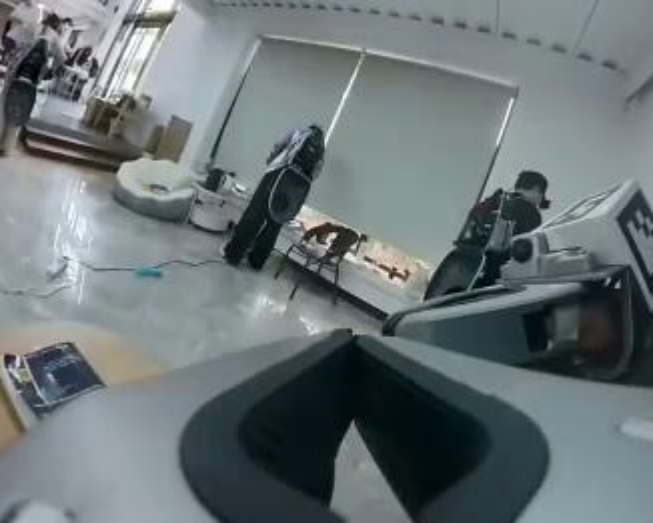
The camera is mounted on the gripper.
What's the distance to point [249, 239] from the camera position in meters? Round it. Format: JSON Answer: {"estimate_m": 2.7}
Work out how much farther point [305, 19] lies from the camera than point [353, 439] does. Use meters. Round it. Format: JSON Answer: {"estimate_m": 1.6}
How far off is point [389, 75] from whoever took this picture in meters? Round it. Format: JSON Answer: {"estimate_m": 2.8}
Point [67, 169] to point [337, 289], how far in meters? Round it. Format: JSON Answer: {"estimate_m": 3.3}
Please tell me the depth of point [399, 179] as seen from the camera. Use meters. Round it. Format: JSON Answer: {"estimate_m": 2.9}
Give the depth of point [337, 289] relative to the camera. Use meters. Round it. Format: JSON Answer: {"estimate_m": 3.0}
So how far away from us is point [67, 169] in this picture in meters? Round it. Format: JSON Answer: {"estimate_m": 2.8}
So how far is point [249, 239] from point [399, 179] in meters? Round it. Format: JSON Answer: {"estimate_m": 1.6}
